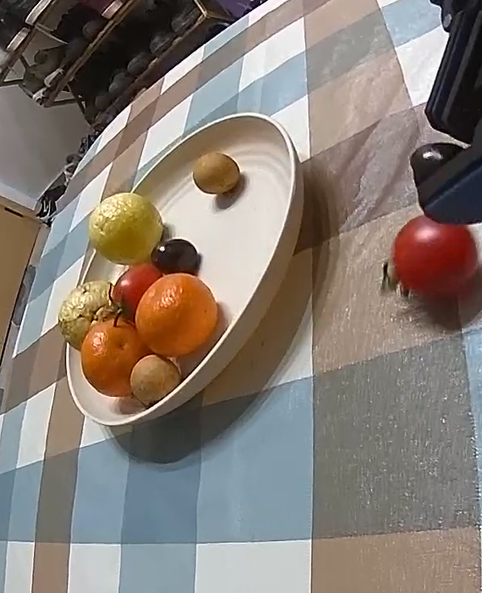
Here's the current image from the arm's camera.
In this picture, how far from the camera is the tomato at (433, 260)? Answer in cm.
Approximately 15.8cm
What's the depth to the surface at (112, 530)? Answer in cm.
Approximately 25.2cm
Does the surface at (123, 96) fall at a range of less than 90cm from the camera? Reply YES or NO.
NO
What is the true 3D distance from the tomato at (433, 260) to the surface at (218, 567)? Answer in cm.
Approximately 15.1cm
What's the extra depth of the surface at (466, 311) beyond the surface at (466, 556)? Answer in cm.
Approximately 4.0cm
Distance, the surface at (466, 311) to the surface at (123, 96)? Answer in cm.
Approximately 177.9cm
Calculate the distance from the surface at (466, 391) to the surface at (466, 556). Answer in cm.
Approximately 5.3cm
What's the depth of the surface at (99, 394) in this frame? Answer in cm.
Approximately 28.7cm
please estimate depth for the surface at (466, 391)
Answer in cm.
Approximately 14.8cm
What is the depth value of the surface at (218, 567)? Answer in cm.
Approximately 18.7cm
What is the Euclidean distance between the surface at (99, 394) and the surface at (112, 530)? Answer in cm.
Approximately 8.1cm
